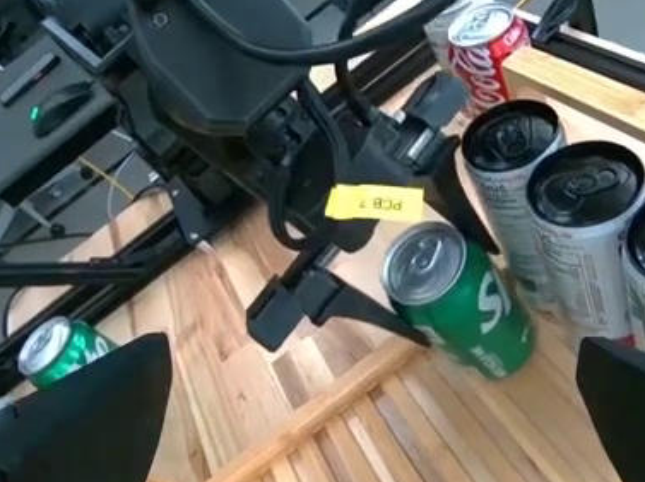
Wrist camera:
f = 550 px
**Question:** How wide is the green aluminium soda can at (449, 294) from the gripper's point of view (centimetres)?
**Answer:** 5.8 cm.

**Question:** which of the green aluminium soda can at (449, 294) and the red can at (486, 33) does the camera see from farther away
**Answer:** The red can.

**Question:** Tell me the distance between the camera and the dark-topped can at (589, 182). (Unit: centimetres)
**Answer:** 26.6 cm.

